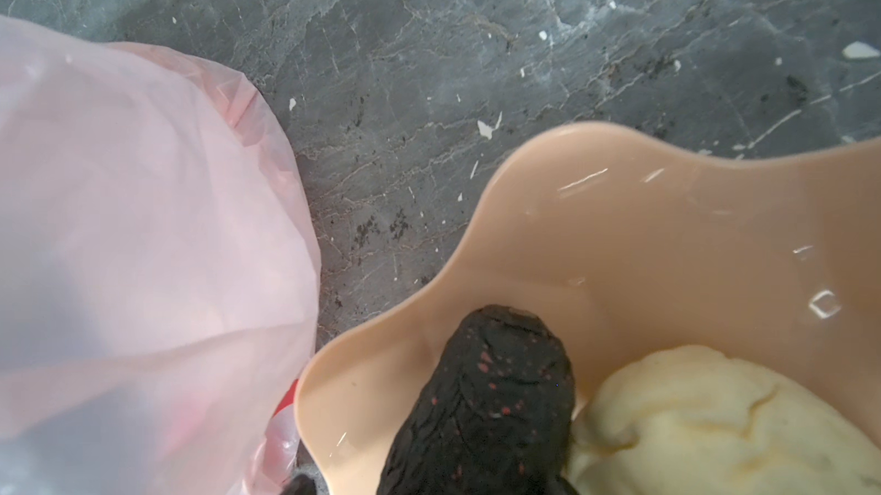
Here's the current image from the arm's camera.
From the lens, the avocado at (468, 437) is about 9 centimeters away.
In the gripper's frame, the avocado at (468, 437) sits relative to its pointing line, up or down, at 1 centimeter up.
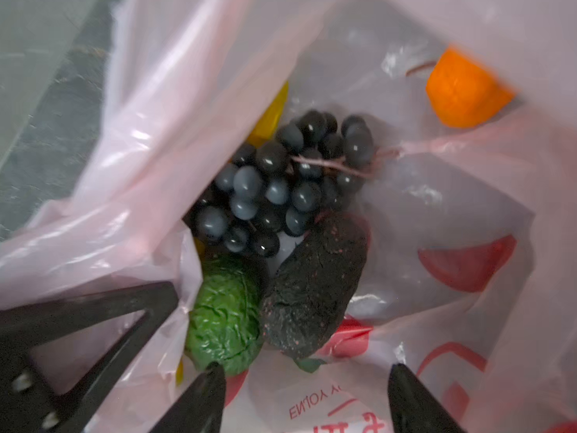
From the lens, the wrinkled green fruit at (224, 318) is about 16 centimeters away.
